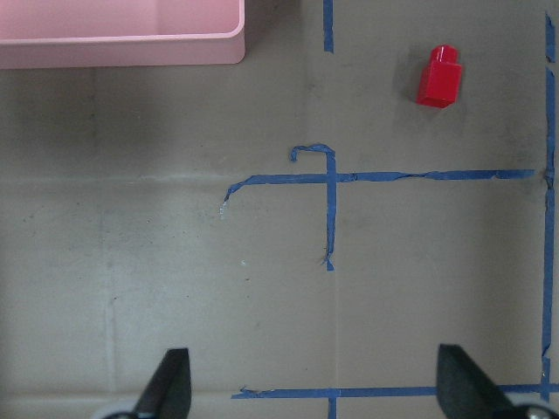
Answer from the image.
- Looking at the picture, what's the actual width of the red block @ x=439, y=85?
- 3.6 cm
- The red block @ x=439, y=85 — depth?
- 40.6 cm
